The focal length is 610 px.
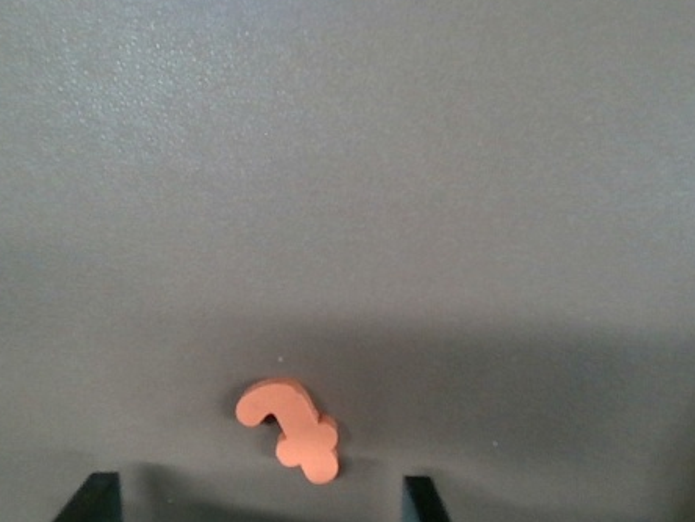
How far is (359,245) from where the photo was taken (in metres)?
0.159

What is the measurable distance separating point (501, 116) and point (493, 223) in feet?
0.088

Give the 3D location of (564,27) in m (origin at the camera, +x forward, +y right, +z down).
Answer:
(0.156, 0.054, -0.058)

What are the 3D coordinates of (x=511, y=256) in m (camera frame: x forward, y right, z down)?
(0.160, 0.042, -0.001)

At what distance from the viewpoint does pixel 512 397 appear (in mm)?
162

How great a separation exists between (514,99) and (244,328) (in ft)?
0.298

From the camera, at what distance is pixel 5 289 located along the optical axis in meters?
0.158

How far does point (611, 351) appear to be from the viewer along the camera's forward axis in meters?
0.161

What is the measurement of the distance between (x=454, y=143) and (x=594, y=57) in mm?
40

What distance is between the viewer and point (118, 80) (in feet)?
0.509

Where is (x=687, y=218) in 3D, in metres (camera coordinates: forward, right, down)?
(0.160, 0.086, -0.011)

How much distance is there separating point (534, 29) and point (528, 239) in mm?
53

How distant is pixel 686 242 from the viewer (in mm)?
160

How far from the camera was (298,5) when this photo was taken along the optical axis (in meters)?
0.155

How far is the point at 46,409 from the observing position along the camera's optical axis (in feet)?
0.524

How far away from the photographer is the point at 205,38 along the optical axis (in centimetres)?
15.5

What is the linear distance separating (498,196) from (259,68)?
0.070m
